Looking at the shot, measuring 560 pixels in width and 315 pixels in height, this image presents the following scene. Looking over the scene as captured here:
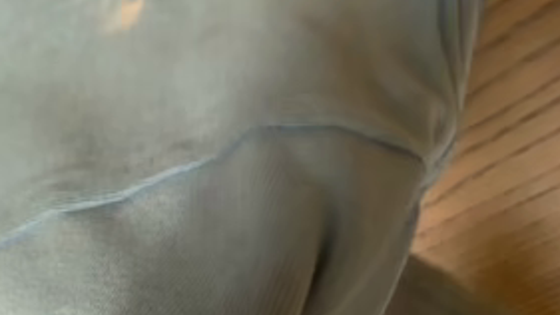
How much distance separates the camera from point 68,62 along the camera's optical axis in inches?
9.40

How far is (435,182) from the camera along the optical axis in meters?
0.252

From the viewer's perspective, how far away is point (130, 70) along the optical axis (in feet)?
0.762

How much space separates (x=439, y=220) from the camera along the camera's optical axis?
26.0 centimetres

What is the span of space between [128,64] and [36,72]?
0.040 meters

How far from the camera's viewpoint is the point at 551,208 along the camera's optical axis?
25.1 cm

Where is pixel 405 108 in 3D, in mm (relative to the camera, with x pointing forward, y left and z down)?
(211, -40, -16)

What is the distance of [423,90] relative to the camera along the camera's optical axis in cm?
21.6

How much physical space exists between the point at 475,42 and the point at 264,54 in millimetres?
75

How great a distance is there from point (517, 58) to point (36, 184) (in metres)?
0.187

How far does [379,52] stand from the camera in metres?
0.208

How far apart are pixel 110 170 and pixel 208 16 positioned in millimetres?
70

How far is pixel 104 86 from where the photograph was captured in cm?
23.7

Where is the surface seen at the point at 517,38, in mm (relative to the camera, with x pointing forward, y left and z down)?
(226, -81, -40)

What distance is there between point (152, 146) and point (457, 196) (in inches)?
4.66

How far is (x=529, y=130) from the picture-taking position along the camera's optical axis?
0.785 ft

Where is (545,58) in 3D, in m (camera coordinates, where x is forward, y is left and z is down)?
(0.227, -0.091, -0.034)
